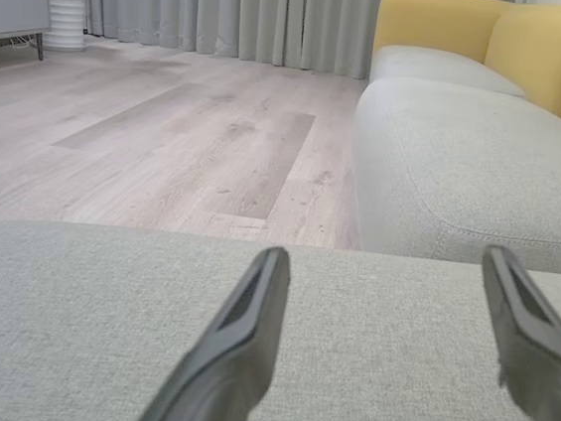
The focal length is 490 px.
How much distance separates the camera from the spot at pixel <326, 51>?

3.569 meters

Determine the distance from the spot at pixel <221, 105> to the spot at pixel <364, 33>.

1.638 meters

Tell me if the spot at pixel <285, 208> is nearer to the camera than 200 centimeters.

yes

